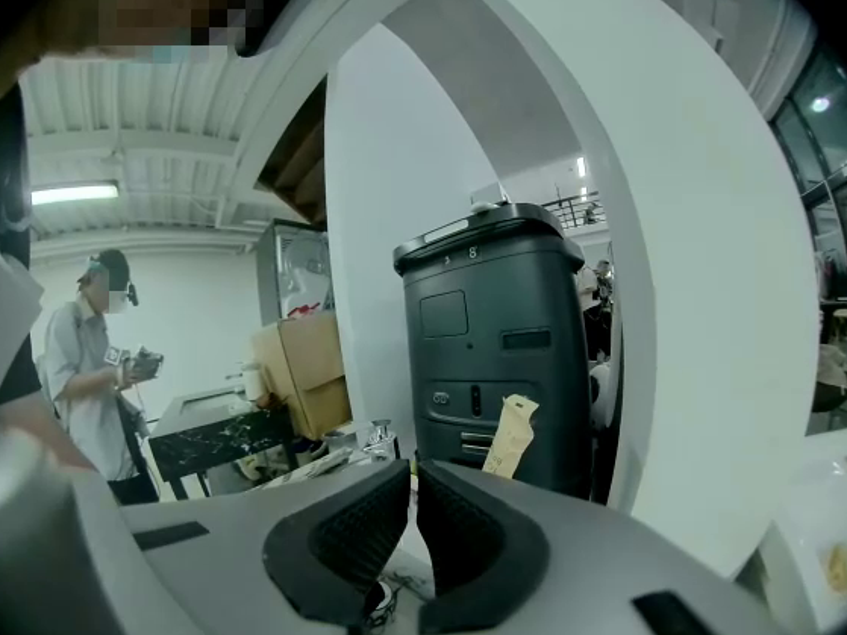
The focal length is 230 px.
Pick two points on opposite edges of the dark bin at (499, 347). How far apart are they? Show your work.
Real size ≈ 51.6 cm
Opposite edges: (410, 357), (587, 347)
Size in the image = √((587 - 410)² + (357 - 347)²) = 177 px
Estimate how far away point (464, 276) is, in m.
0.593
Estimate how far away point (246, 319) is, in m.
2.684
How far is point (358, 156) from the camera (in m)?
0.828
